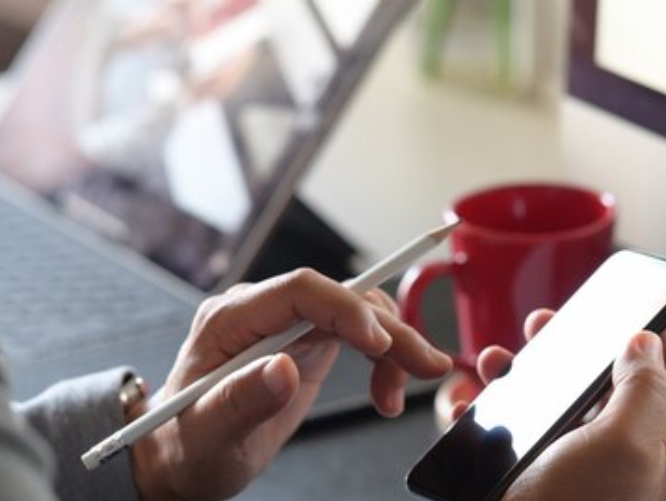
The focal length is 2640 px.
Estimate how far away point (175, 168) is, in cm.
140.6
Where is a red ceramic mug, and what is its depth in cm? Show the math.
Pixel: (514, 259)
Endpoints: (417, 328), (609, 194)
Size in the image = sqrt((609 - 417)**2 + (328 - 194)**2) = 234 px
Real size ~ 10.6 cm
Depth = focal length * real size / size in the image = 2640 * 10.6 / 234 = 119.6 cm
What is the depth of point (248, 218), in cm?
134.0
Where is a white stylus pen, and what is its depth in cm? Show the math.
Pixel: (255, 352)
Endpoints: (84, 464), (456, 222)
Size in the image = sqrt((456 - 84)**2 + (464 - 222)**2) = 444 px
Real size ~ 17.8 cm
Depth = focal length * real size / size in the image = 2640 * 17.8 / 444 = 105.8 cm
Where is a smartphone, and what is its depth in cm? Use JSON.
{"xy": [553, 382], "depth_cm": 102.5}
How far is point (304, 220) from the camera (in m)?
1.383
